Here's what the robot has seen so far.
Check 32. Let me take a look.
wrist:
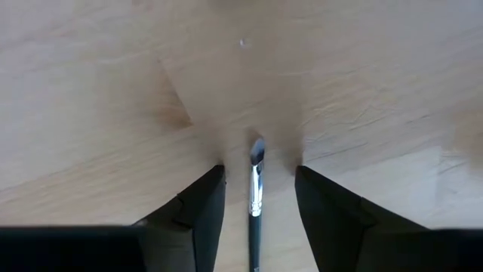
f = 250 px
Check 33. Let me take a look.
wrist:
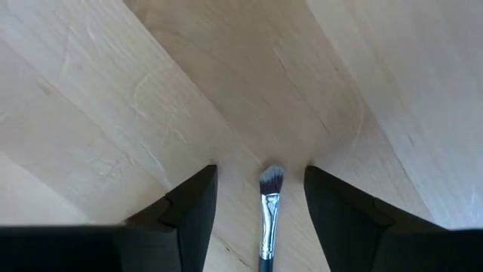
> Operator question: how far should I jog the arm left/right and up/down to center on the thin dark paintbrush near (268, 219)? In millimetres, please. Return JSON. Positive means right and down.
{"right_mm": 3, "down_mm": 24}
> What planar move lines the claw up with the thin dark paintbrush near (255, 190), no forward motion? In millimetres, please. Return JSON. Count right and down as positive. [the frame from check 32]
{"right_mm": -3, "down_mm": 7}
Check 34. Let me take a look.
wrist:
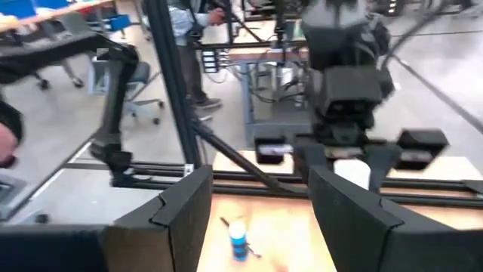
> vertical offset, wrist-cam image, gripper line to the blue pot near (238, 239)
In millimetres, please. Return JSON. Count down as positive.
{"down_mm": 309}
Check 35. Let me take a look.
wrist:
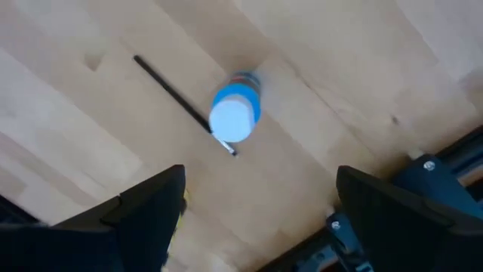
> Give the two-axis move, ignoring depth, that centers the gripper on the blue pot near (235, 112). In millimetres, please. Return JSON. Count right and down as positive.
{"right_mm": -14, "down_mm": -17}
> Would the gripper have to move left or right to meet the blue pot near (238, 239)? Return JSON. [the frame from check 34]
{"value": "left"}
